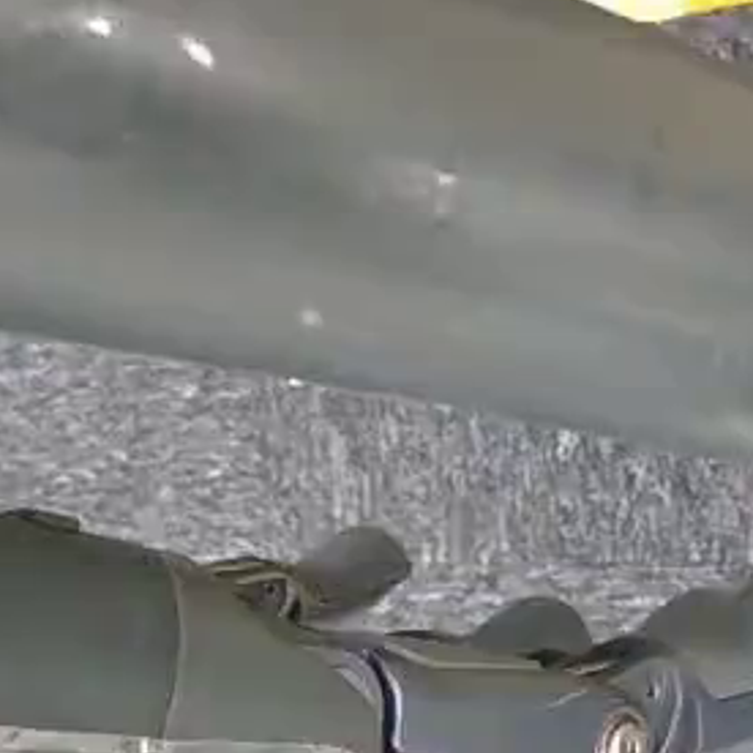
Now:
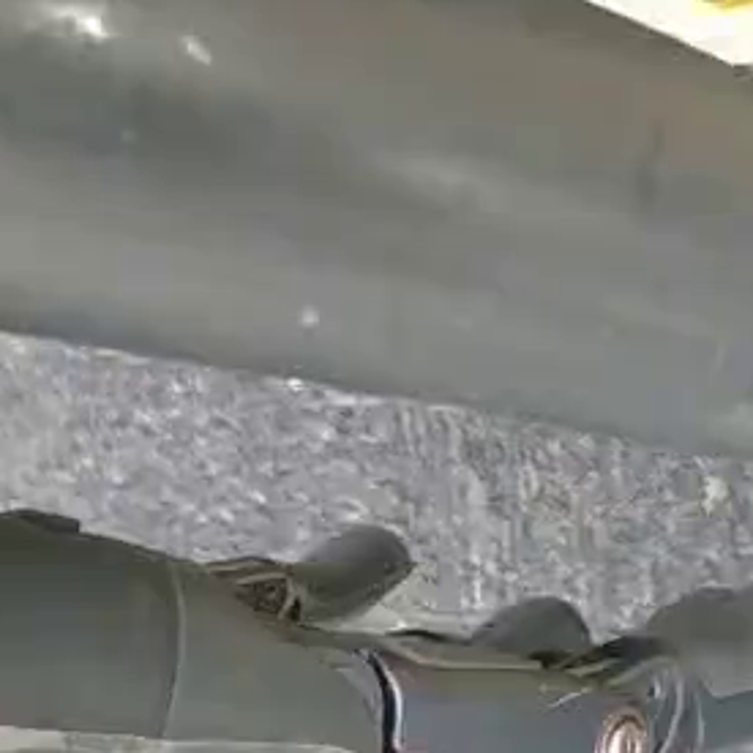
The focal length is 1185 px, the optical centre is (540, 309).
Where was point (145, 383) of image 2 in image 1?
[2, 343]
